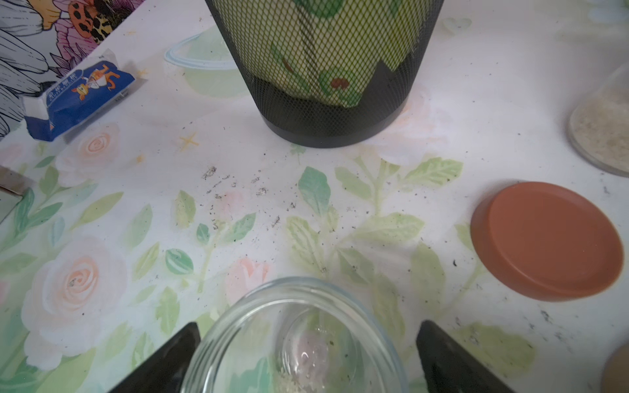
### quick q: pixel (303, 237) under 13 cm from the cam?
no

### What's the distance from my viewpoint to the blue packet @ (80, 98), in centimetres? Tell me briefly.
The distance from the camera to the blue packet @ (80, 98) is 29.3 cm.

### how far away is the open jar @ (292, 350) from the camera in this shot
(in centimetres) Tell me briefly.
In camera coordinates, the open jar @ (292, 350) has a depth of 16.0 cm.

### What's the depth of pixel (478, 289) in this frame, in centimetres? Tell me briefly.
Looking through the camera, pixel (478, 289) is about 16.5 cm away.

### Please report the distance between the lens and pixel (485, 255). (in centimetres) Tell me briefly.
Pixel (485, 255) has a depth from the camera of 16.8 cm.

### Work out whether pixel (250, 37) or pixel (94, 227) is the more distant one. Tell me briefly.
From the camera's viewpoint, the farther of pixel (250, 37) and pixel (94, 227) is pixel (94, 227).

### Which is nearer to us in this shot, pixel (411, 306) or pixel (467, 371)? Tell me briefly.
Of pixel (411, 306) and pixel (467, 371), the camera is closer to pixel (467, 371).

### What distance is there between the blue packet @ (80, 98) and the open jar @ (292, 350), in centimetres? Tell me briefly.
The straight-line distance between the blue packet @ (80, 98) and the open jar @ (292, 350) is 39.7 cm.

